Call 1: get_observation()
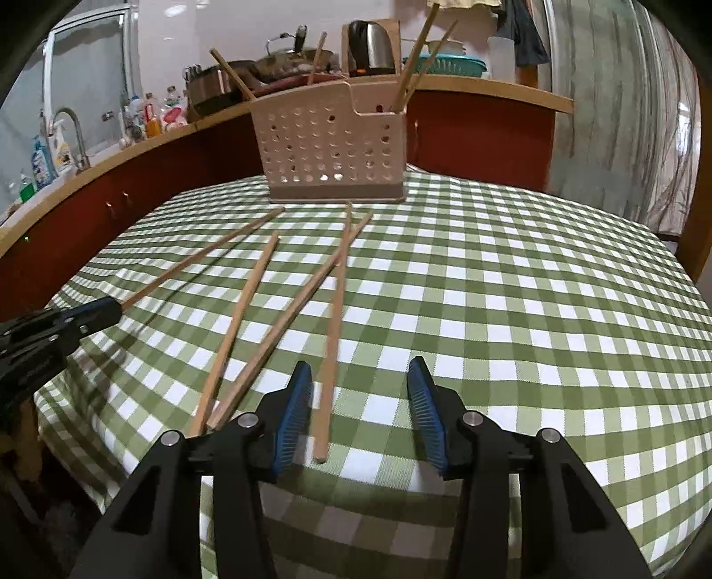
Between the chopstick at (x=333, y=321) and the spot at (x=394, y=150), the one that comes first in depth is the chopstick at (x=333, y=321).
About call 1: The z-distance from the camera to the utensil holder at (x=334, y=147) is 0.27m.
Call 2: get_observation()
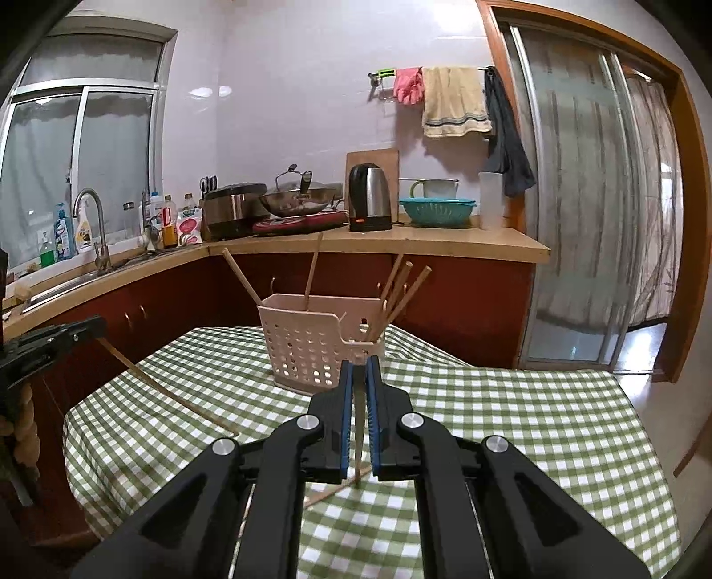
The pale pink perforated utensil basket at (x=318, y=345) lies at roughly 0.37m from the camera.
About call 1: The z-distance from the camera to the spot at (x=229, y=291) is 0.20m.
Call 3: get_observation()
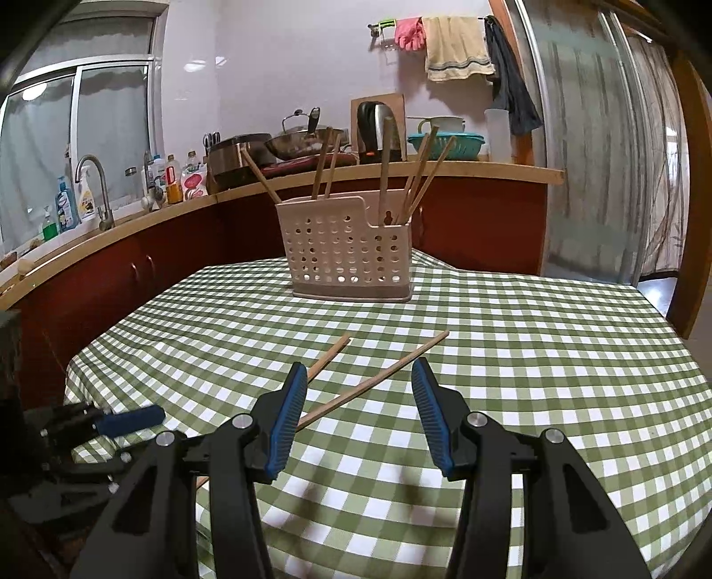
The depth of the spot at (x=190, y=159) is 1.05m.
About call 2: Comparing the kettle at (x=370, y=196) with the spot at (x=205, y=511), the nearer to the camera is the spot at (x=205, y=511).
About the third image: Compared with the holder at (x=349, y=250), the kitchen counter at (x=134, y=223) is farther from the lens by 0.24m.
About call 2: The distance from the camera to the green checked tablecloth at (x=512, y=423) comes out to 0.31m.
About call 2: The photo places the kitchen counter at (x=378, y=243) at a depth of 0.69m.
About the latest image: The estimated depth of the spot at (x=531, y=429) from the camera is 0.16m.
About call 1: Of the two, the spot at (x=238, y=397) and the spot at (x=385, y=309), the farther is the spot at (x=385, y=309).
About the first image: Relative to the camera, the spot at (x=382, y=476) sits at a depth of 0.10m.
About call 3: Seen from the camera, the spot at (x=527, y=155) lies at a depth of 0.87m.
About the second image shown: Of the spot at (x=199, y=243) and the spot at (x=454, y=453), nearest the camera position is the spot at (x=454, y=453).
